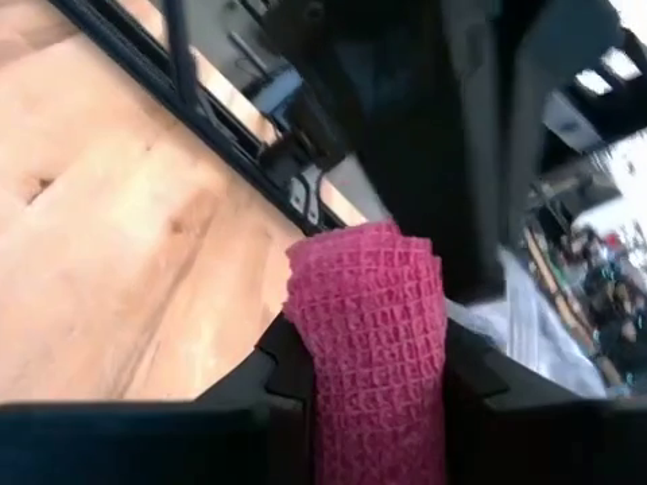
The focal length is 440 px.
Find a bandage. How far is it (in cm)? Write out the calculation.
Pixel: (374, 336)
Edges: (310, 352), (444, 352)
Size in the image = 444 − 310 = 134 px
True size ≈ 2.3 cm
Depth = focal length × true size ÷ size in the image = 440 × 2.3 ÷ 134 = 7.6 cm
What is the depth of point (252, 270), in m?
0.471
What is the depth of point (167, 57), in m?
0.496
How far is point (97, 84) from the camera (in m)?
0.435
